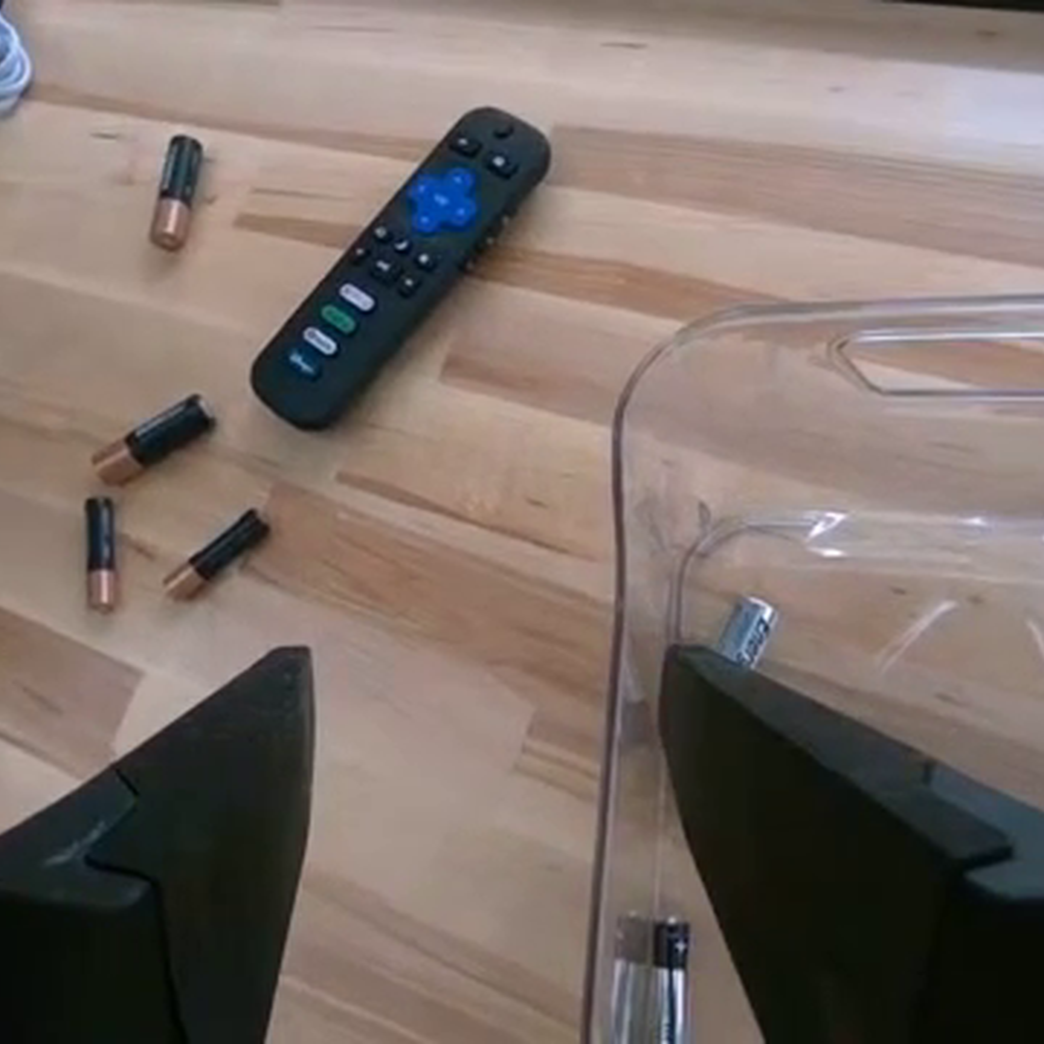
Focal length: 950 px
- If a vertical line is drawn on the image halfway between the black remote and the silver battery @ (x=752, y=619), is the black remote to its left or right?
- Left.
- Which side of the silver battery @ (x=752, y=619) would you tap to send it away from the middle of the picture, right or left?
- Left.
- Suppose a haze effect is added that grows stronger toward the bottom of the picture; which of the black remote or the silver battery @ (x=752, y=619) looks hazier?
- The silver battery.
